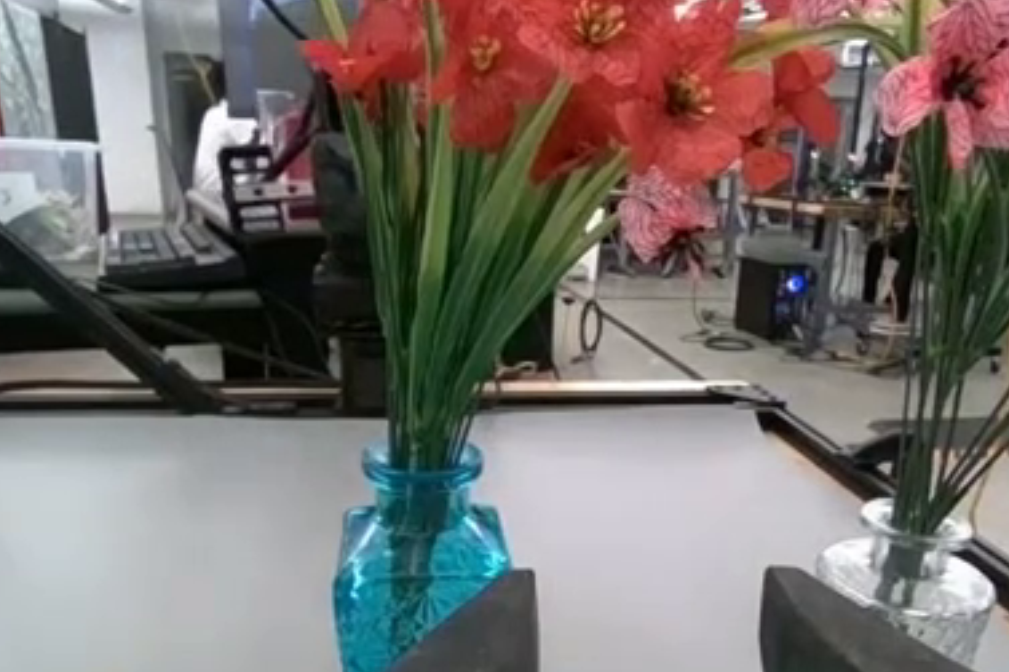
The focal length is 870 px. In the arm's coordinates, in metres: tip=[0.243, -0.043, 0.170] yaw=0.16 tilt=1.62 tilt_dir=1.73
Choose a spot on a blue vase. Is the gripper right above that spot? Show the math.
Blue vase: at (424, 555)
Where the gripper would land: below the image
Error right in the image ≈ -0.059 m
Error up in the image ≈ 0.198 m
Image right, in the arm's axes = (cos(yaw), sin(yaw)) = (cos(0.16), sin(0.16)) = (0.987, 0.159)
Image up, in the arm's axes = (-sin(yaw), cos(yaw)) = (-0.159, 0.987)
Move = error right × image right + error up × image up = -0.059 × (0.987, 0.159) + 0.198 × (-0.159, 0.987) = (-0.090, 0.186) m
New position = tip + move = (0.243, -0.043) + (-0.090, 0.186) = (0.153, 0.143) m
Distance to move = √((-0.090)² + 0.186²) = 0.207 m
Lined up (within 0.02 m)? 0.207 ≥ 0.02, so no
